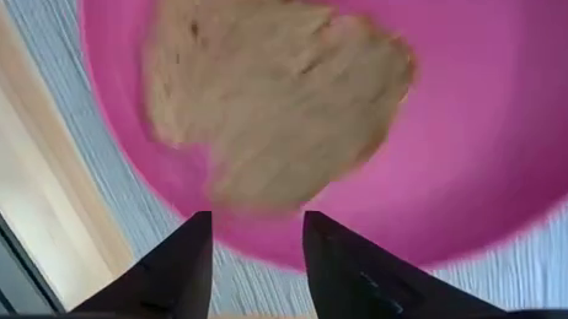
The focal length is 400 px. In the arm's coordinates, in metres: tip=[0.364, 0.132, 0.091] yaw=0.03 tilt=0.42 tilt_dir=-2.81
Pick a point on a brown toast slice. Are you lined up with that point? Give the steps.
Brown toast slice: at (267, 92)
Spot straight below the gripper: (325, 133)
Error right in the image ≈ -0.026 m
Error up in the image ≈ 0.017 m
Image right, in the arm's axes = (cos(yaw), sin(yaw)) = (cos(0.03), sin(0.03)) = (1.000, 0.030)
Image up, in the arm's axes = (-sin(yaw), cos(yaw)) = (-0.030, 1.000)
Move = error right × image right + error up × image up = -0.026 × (1.000, 0.030) + 0.017 × (-0.030, 1.000) = (-0.027, 0.016) m
Target = tip + move = (0.364, 0.132) + (-0.027, 0.016) = (0.337, 0.148) m
Length of the move = √((-0.027)² + 0.016²) = 0.031 m
Lined up (within 0.02 m)? 0.031 ≥ 0.02, so no
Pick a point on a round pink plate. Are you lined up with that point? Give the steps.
Round pink plate: at (526, 167)
Spot straight below the gripper: (325, 133)
Error right in the image ≈ 0.077 m
Error up in the image ≈ -0.002 m
Image right, in the arm's axes = (cos(yaw), sin(yaw)) = (cos(0.03), sin(0.03)) = (1.000, 0.030)
Image up, in the arm's axes = (-sin(yaw), cos(yaw)) = (-0.030, 1.000)
Move = error right × image right + error up × image up = 0.077 × (1.000, 0.030) + (-0.002) × (-0.030, 1.000) = (0.077, 0.000) m
Target = tip + move = (0.364, 0.132) + (0.077, 0.000) = (0.441, 0.132) m
Length of the move = √(0.077² + 0.000²) = 0.077 m
Lined up (within 0.02 m)? 0.077 ≥ 0.02, so no
